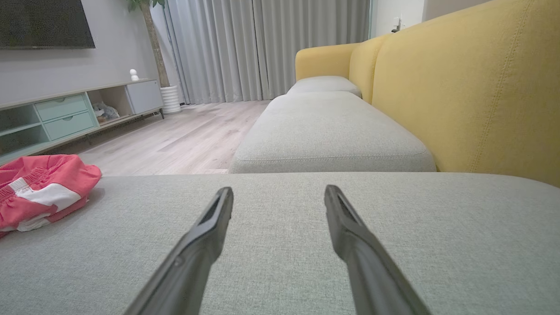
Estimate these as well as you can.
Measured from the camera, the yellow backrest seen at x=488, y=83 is 0.47 metres away.
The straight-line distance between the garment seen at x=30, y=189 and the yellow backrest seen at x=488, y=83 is 0.83 metres.
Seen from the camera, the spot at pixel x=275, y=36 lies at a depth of 3.39 metres.
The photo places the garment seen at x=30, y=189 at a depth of 0.31 metres.
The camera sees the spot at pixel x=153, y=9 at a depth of 3.30 metres.
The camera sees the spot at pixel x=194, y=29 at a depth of 3.52 metres.
